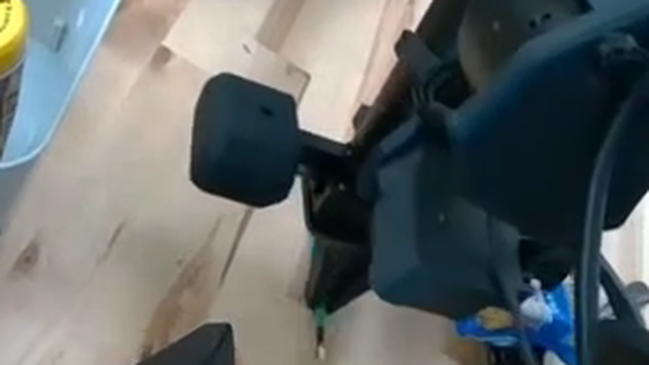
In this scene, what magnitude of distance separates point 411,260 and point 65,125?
0.20 m

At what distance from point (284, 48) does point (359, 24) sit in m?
0.08

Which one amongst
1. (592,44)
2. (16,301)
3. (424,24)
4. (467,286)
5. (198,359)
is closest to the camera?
(198,359)

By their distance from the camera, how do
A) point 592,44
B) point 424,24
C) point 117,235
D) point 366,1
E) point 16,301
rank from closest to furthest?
point 592,44 → point 424,24 → point 16,301 → point 117,235 → point 366,1

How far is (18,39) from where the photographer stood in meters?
0.23

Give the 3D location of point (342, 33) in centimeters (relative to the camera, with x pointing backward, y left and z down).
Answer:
(-49.2, -1.3, -10.3)

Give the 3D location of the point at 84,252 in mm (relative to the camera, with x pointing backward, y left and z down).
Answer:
(-325, 111, 33)

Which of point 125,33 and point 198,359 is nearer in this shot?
point 198,359

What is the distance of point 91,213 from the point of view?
0.34m

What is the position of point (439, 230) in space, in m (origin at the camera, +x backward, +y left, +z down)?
(-0.253, -0.042, 0.018)

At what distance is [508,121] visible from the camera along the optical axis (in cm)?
18.9

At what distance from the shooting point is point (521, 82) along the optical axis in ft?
0.60

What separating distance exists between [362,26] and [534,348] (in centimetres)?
25.4

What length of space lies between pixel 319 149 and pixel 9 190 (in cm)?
12.4

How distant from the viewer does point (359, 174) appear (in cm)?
29.9

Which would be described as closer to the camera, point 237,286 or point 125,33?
point 237,286

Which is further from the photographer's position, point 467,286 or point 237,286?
point 237,286

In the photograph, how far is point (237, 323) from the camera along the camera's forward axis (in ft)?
1.12

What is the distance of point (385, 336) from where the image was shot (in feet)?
1.24

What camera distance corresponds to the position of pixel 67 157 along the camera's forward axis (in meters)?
0.35

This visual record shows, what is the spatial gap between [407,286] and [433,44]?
94mm

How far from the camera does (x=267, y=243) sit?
0.37 meters

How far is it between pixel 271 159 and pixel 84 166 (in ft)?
0.38
